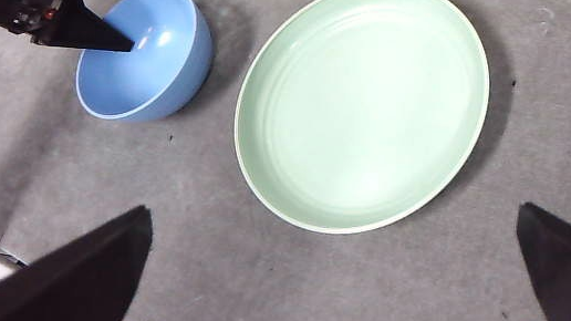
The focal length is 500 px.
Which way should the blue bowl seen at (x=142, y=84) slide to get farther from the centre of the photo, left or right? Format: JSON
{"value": "left"}
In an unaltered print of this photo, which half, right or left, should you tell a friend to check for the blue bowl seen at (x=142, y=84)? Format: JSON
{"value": "left"}
